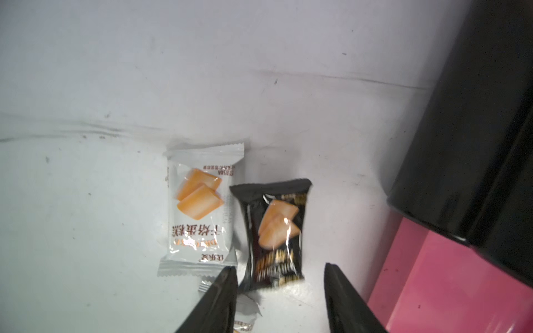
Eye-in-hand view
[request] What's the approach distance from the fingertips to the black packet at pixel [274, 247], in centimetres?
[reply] 1.8 centimetres.
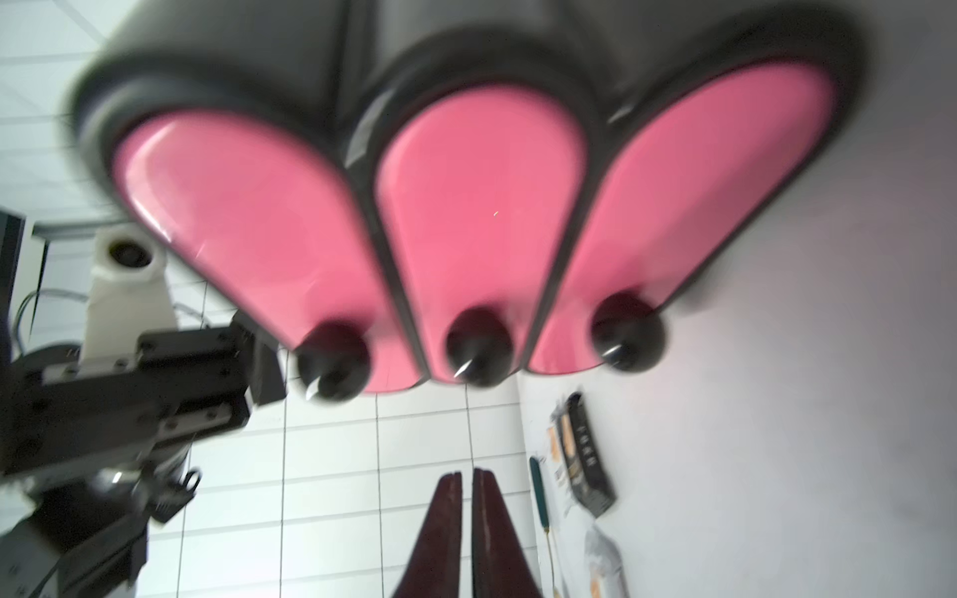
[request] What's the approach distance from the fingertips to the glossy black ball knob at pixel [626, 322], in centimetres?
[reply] 3.7 centimetres.
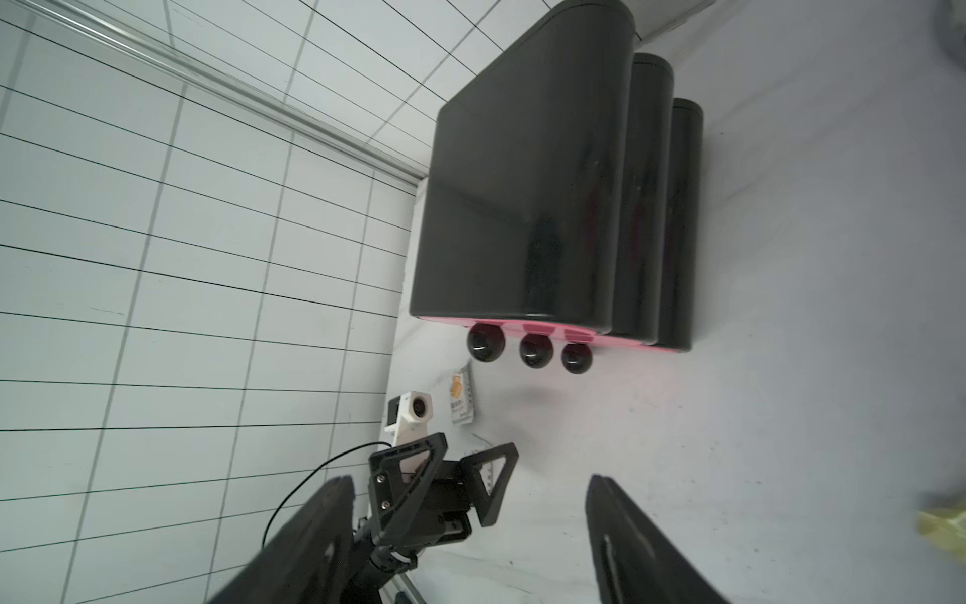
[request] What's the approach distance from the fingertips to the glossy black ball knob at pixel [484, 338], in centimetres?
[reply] 17.1 centimetres.
